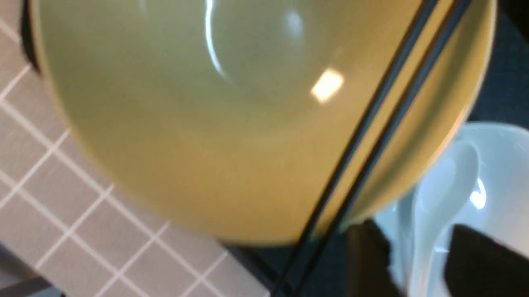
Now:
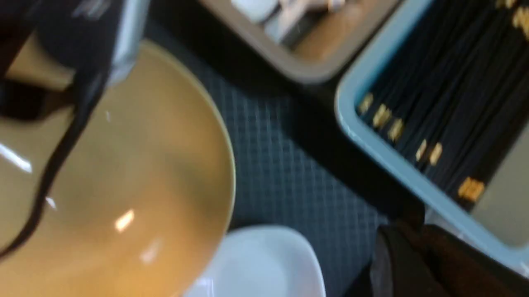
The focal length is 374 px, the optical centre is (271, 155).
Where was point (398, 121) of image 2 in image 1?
out of view
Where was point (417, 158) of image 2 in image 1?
out of view
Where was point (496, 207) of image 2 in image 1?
out of view
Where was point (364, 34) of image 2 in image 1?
out of view
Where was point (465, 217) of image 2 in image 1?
out of view
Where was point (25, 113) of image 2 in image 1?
moved
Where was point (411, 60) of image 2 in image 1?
out of view
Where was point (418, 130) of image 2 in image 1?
out of view
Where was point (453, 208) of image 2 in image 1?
out of view
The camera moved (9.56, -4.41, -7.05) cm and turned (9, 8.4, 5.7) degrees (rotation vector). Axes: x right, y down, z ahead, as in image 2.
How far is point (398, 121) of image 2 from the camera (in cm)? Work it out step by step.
Same point in image 1: out of view, so can't triangulate
Depth by eye ≈ 39.6 cm
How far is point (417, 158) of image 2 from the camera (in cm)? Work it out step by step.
Same point in image 1: out of view, so can't triangulate
Depth by eye ≈ 39.8 cm
